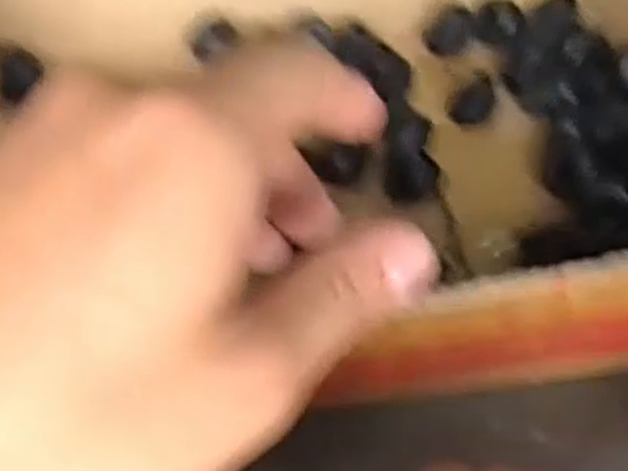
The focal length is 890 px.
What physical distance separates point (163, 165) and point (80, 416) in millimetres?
48

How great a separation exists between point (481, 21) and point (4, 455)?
549 mm

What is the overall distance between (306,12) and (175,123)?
48.1 centimetres

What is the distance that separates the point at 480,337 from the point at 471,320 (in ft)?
0.064

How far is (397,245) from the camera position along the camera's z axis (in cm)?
21.5

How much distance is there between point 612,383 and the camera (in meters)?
0.511

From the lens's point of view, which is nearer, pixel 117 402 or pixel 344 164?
pixel 117 402

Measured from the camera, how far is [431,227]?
54.6 cm

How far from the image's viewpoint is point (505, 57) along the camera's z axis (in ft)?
2.085

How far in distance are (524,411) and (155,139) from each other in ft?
1.168

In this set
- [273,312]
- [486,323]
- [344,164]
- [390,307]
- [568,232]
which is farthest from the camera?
[344,164]

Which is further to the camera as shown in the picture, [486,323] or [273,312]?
[486,323]

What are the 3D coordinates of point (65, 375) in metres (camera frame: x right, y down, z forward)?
(-0.044, 0.025, 0.152)

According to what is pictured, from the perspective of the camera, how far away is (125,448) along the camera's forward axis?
15.9 centimetres

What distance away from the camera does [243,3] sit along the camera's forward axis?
616mm

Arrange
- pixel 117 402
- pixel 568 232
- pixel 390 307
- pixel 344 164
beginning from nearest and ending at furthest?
pixel 117 402 → pixel 390 307 → pixel 568 232 → pixel 344 164

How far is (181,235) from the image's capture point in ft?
0.538

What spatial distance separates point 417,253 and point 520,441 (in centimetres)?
27.7

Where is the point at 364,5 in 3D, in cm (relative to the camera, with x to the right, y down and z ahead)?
(3.3, -15.6, 64.0)

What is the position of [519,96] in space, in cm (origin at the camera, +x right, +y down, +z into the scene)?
(13.3, -8.9, 61.3)

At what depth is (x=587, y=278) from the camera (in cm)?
39.3

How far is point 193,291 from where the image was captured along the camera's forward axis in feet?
0.540

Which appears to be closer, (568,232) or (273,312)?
(273,312)
